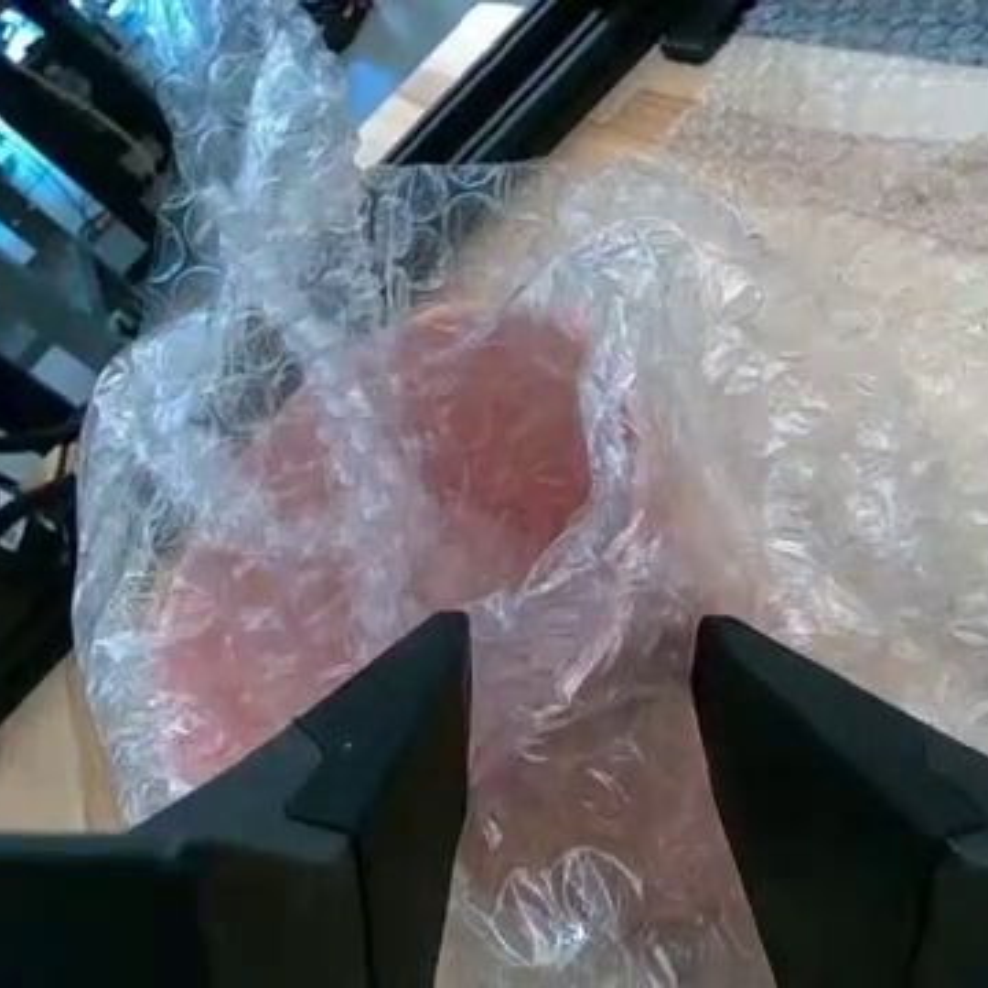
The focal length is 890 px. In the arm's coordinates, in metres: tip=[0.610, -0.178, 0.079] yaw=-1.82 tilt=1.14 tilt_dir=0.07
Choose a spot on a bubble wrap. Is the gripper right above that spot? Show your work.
Bubble wrap: at (928, 410)
Where the gripper would land: (626, 682)
Offset right in the picture ≈ 0.044 m
Offset up in the picture ≈ 0.090 m
Picture right, in the arm's axes = (cos(yaw), sin(yaw)) = (cos(-1.82), sin(-1.82)) = (-0.247, -0.969)
Picture up, in the arm's axes = (-sin(yaw), cos(yaw)) = (0.969, -0.247)
Move = offset right * picture right + offset up * picture up = 0.044 * (-0.247, -0.969) + 0.090 * (0.969, -0.247) = (0.076, -0.065) m
Goal = tip + move = (0.610, -0.178) + (0.076, -0.065) = (0.686, -0.243) m
Distance to move = sqrt(0.076^2 + (-0.065)^2) = 0.100 m
Lined up (within 0.02 m)? 0.100 >= 0.02, so no
